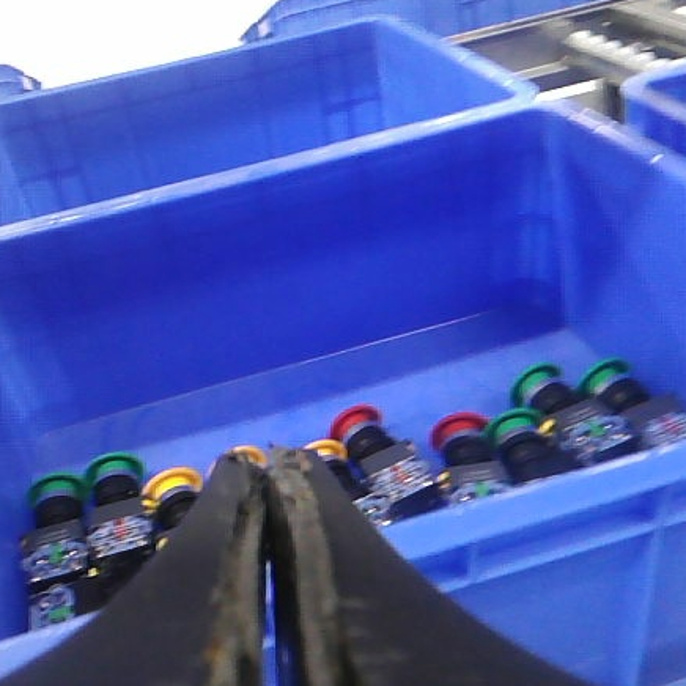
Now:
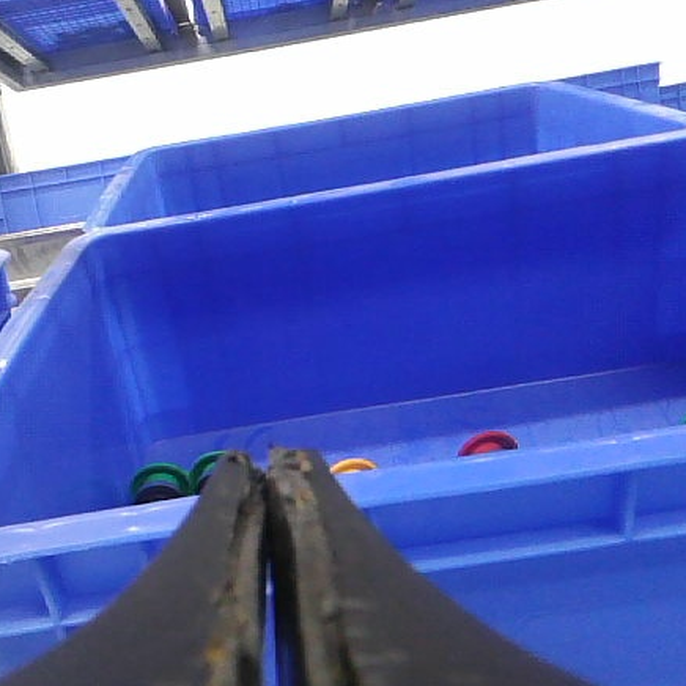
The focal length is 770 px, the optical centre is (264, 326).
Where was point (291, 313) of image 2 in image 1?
[163, 303]
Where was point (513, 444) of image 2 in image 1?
[378, 415]
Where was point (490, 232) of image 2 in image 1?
[343, 211]
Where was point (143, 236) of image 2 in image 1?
[5, 246]
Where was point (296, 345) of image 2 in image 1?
[171, 330]
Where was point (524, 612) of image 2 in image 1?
hidden
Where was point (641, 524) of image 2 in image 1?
[481, 566]
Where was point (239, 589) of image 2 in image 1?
on the gripper
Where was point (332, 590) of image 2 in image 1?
on the gripper
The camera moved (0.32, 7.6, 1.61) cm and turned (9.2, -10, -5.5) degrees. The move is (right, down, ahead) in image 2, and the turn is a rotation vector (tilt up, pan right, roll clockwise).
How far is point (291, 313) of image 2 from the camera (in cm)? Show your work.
Same point in image 1: (163, 303)
Lens distortion: small
With the camera's turn undone = (163, 303) rotated by (-9.2, 10, 5.5) degrees = (295, 424)
Shift in y = 424 - 313 = 111 px
Pixels from centre = 424 - 326 = 98 px
Depth = (focal length · move down - pixels from centre · move ahead) / shift = (770 · 7.6 - 98 · 1.61) / 111 = (5852 - 157.78) / 111 = 5694.22 / 111 = 51.3 cm
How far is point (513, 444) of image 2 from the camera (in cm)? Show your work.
Same point in image 1: (378, 415)
Lens distortion: small
With the camera's turn undone = (378, 415) rotated by (-9.2, 10, 5.5) degrees = (511, 569)
Shift in y = 569 - 444 = 125 px
Pixels from centre = 569 - 326 = 243 px
Depth = (focal length · move down - pixels from centre · move ahead) / shift = (770 · 7.6 - 243 · 1.61) / 125 = (5852 - 391.23) / 125 = 5460.77 / 125 = 43.7 cm
